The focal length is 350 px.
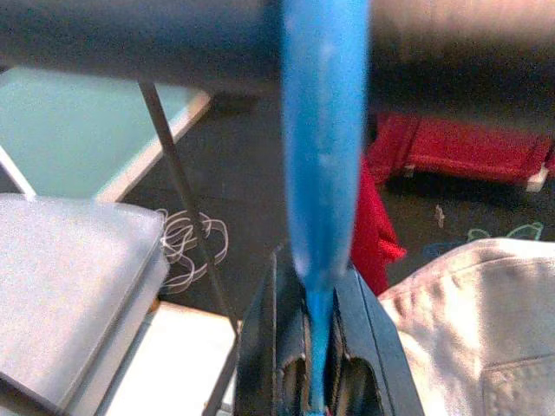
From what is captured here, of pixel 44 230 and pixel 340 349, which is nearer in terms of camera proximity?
pixel 340 349

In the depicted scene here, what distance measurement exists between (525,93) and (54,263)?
847 mm

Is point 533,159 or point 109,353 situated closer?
point 109,353

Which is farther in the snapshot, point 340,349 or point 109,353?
point 109,353

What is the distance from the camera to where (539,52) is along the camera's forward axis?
57 mm

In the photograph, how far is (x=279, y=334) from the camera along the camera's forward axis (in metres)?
0.07

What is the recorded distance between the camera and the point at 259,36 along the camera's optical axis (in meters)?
0.06

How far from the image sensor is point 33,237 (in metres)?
0.79

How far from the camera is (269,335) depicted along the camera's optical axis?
6.9cm

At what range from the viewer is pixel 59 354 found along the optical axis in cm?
59.7

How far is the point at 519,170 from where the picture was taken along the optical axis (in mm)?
1067

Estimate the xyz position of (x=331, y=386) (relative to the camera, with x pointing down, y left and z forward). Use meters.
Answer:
(0.038, -0.011, 0.072)

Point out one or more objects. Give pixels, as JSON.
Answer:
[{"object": "rail", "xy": [130, 43]}, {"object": "blue hanger", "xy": [322, 174]}]

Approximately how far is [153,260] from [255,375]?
86.1 cm

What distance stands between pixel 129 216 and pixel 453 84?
86.7 cm

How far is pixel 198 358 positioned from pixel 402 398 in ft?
3.16

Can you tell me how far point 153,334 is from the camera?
0.98 metres

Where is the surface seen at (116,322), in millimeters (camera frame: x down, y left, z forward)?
(259, 345, 746)
